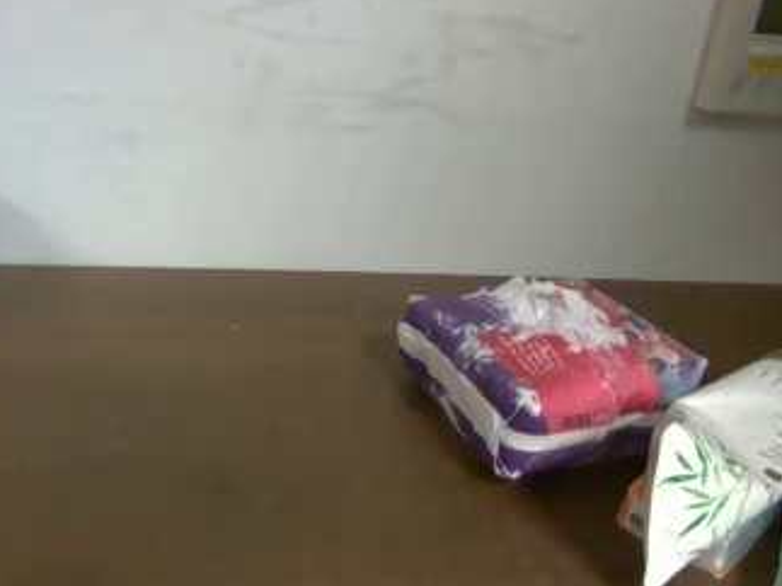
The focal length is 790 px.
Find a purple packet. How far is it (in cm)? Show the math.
Pixel: (550, 371)
Endpoints: (432, 393), (685, 348)
Apparent size = √((685 - 432)² + (393 - 348)²) = 257 px
Physical size ≈ 13.7 cm
Depth = focal length · physical size / apparent size = 790 · 13.7 / 257 = 42.1 cm
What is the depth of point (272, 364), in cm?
49.8
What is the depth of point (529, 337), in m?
0.408
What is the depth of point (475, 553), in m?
0.359
